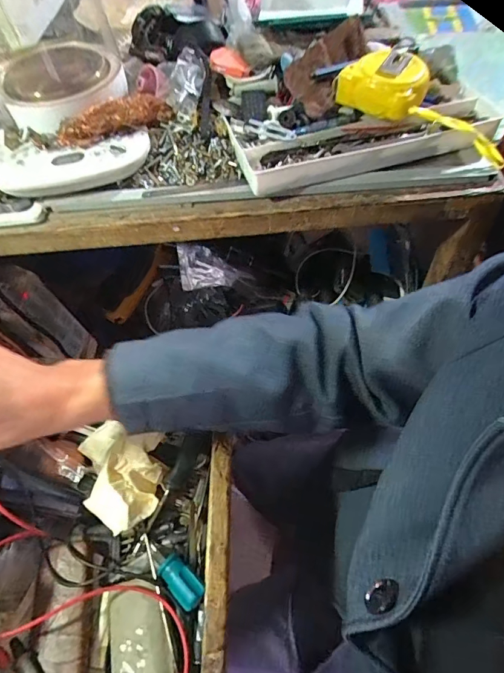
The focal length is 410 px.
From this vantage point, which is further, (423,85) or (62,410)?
(423,85)

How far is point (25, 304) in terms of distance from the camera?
1.801 feet

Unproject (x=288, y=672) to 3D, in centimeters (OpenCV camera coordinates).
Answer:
(4.2, 38.8, 48.5)

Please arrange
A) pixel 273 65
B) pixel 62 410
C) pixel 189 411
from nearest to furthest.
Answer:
pixel 62 410 → pixel 189 411 → pixel 273 65

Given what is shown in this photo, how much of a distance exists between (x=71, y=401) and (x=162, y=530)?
0.748ft

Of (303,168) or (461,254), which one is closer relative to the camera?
(303,168)

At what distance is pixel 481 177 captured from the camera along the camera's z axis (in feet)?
1.348

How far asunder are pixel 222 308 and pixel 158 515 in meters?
0.384

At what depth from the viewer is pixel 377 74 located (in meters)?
0.397

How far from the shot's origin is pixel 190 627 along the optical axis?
410 mm

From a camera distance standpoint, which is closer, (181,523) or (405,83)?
(405,83)

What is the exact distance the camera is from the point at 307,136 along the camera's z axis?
416mm

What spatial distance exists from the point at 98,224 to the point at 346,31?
342mm

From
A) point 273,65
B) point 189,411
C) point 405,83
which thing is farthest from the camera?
point 273,65

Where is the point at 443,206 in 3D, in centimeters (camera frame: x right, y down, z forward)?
(19.6, -13.3, 41.7)

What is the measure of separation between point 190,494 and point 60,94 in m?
0.473

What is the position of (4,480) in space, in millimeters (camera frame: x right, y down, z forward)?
(-262, 152, 446)

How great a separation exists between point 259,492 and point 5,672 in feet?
1.186

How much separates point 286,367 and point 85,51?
42.5cm

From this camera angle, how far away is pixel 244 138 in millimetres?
426

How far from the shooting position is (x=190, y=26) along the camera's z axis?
477 mm

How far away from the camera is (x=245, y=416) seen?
355 mm

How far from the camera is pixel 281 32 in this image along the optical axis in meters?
0.457
